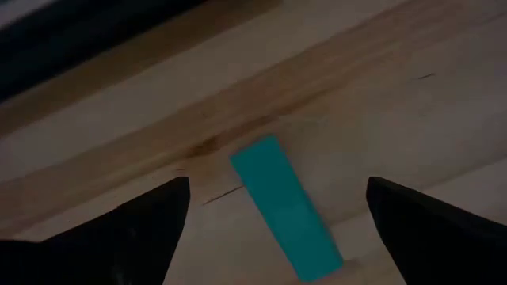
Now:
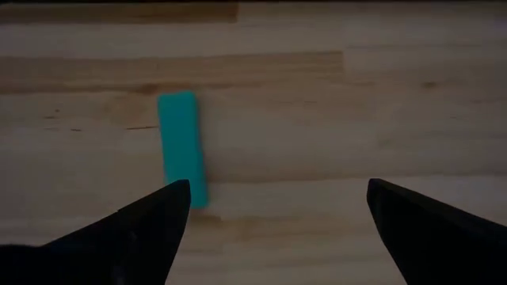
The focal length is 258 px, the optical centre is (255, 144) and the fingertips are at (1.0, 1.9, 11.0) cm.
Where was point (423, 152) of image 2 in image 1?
out of view
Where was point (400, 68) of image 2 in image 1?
out of view
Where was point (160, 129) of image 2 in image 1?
[246, 188]
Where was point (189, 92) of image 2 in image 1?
[271, 136]
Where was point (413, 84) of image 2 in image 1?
out of view
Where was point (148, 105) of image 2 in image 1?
[219, 166]
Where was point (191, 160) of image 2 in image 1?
[300, 209]
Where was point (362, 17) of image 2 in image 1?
out of view
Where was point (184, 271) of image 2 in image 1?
out of view
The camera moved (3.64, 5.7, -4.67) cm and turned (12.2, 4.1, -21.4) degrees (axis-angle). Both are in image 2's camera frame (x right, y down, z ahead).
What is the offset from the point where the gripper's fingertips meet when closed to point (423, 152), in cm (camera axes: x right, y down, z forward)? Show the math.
Same point in image 1: out of view, so can't triangulate
Depth ≈ 17.7 cm
Right of the camera ≈ 11.7 cm
Down from the camera ≈ 0.5 cm
Offset = (right, down, depth) - fingertips = (11.7, 0.5, 17.7) - (1.0, 1.9, 11.0) = (10.7, -1.4, 6.7) cm
Between the fingers? no
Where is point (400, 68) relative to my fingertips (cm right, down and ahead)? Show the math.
Same point in image 1: out of view, so can't triangulate
Depth ≈ 18.1 cm
Right of the camera = (x - centre x) × depth / focal length = (400 - 255) × 18.1 / 258 = 10.2 cm
Down from the camera = (y - centre y) × depth / focal length = (68 - 144) × 18.1 / 258 = -5.3 cm
Offset = (right, down, depth) - fingertips = (10.2, -5.3, 18.1) - (1.0, 1.9, 11.0) = (9.2, -7.2, 7.1) cm
Between the fingers? no
